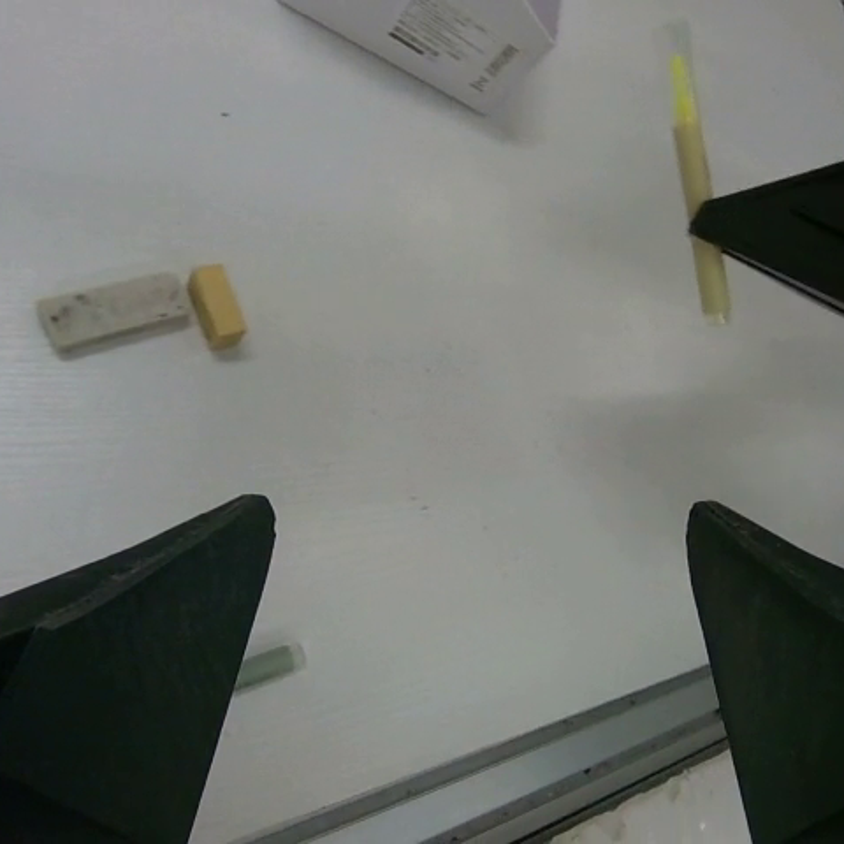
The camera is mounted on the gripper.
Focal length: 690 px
[request] What is the forward (approach-axis) distance from the jaw tips to the white compartment box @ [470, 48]? Round it.
[reply] 0.32 metres.
[request] Must the jaws be moved left so they line up with the white compartment box?
[reply] Yes.
